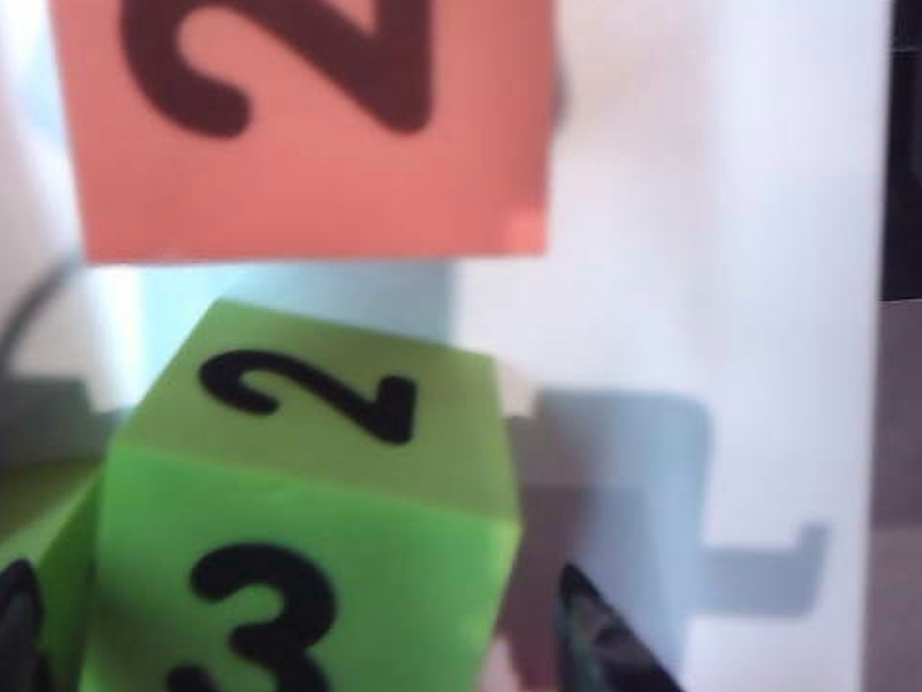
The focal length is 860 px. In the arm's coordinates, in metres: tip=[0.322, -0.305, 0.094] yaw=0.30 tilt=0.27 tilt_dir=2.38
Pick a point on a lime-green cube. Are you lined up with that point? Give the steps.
Lime-green cube: at (303, 523)
Going straight down, the gripper lands at: (308, 550)
Error right in the picture ≈ -0.001 m
Error up in the picture ≈ 0.003 m
Picture right, in the arm's axes = (cos(yaw), sin(yaw)) = (cos(0.30), sin(0.30)) = (0.955, 0.296)
Picture up, in the arm's axes = (-sin(yaw), cos(yaw)) = (-0.296, 0.955)
Move = error right × picture right + error up × picture up = -0.001 × (0.955, 0.296) + 0.003 × (-0.296, 0.955) = (-0.002, 0.003) m
New position = tip + move = (0.322, -0.305) + (-0.002, 0.003) = (0.320, -0.302) m
Distance to move = √((-0.002)² + 0.003²) = 0.004 m
Lined up (within 0.02 m)? 0.004 < 0.02, so yes
